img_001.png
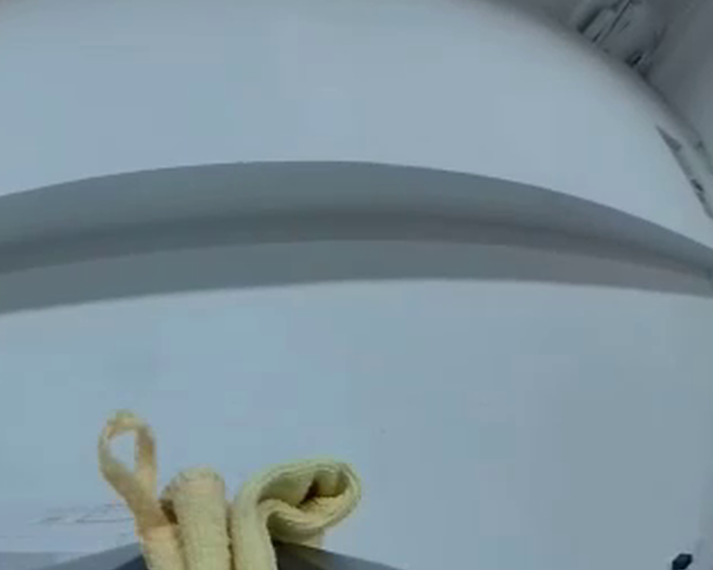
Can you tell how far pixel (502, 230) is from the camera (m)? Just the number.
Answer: 0.956
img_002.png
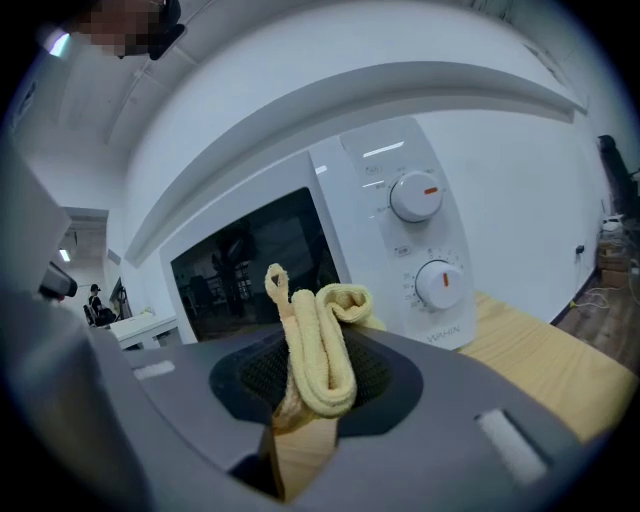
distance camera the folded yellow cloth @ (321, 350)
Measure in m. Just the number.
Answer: 0.076
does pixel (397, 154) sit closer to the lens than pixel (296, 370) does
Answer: no
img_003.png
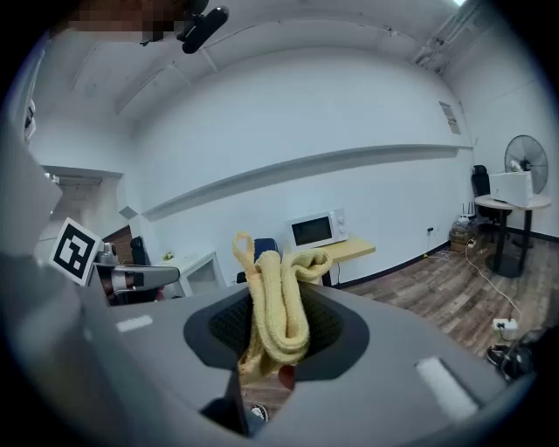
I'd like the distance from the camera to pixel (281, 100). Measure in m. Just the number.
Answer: 1.057
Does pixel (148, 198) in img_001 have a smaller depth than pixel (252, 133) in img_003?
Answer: yes
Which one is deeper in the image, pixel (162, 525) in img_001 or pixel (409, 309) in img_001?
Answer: pixel (409, 309) in img_001
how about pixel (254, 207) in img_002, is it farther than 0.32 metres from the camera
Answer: no
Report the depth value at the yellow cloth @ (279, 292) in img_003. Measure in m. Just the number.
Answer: 0.081
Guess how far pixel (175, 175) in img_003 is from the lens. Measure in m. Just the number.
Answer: 1.247
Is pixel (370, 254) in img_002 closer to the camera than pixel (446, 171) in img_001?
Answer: yes
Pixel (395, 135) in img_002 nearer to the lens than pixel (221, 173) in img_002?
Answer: yes
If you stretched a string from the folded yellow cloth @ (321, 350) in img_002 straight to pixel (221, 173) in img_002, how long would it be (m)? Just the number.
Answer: 0.921
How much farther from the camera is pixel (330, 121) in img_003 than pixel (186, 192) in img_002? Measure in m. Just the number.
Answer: 0.341
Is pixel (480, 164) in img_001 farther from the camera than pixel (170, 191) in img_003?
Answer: no
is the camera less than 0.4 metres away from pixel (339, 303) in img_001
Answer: no
